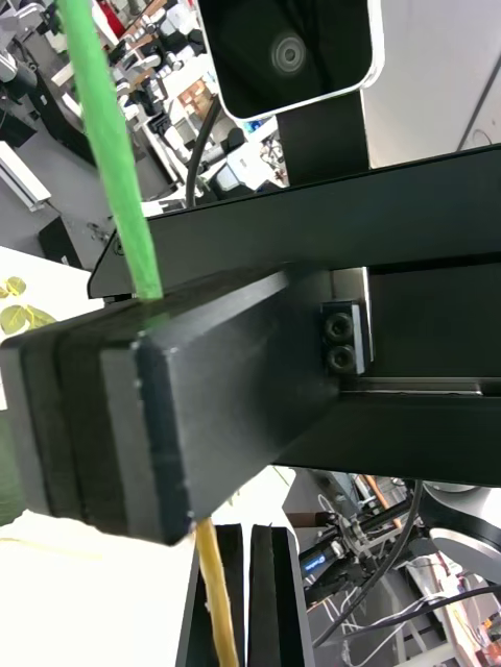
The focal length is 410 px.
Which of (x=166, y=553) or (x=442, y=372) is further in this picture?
(x=166, y=553)

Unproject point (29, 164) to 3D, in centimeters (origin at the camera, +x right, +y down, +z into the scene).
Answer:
(-140.0, -109.2, 260.0)

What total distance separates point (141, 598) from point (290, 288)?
1.723ft

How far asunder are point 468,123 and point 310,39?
3.984 m

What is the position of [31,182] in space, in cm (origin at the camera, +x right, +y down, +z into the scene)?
(-121.9, -85.4, 228.8)

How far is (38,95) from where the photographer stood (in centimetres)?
303.9

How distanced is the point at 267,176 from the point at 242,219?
7.207 feet

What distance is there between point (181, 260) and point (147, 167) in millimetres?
5675

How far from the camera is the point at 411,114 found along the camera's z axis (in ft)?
13.359

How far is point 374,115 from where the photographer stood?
4.945 m

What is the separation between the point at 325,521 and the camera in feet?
3.897

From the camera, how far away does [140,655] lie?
0.427 metres

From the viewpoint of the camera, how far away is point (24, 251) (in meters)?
2.021

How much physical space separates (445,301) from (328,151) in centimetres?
5.7

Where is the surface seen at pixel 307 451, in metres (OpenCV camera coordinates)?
(0.014, 0.028, 0.098)

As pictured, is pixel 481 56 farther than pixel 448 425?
Yes

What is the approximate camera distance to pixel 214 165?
2.224 m

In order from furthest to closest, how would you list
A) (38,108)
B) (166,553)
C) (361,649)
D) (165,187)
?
(165,187) → (38,108) → (361,649) → (166,553)

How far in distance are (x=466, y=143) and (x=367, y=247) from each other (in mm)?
4170

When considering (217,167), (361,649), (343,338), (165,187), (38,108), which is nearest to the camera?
(343,338)

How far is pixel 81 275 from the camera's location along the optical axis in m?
0.784

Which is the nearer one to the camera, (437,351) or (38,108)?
(437,351)

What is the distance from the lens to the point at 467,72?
297.0 centimetres
